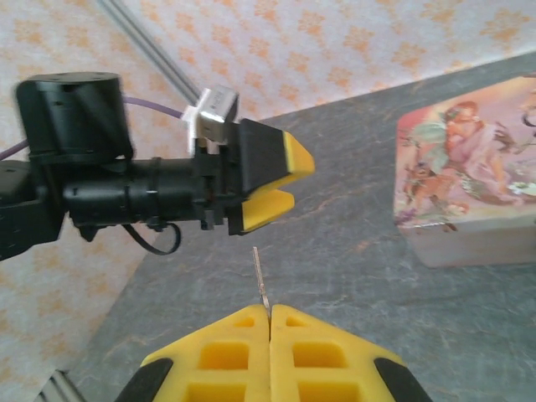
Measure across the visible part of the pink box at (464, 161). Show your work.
Real size ≈ 19.2 cm
Edge pixels: (464, 95), (464, 264)
Apparent size = 264 − 95 = 169 px
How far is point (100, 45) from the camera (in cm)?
77.1
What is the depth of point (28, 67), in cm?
67.1
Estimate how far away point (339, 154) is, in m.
0.584
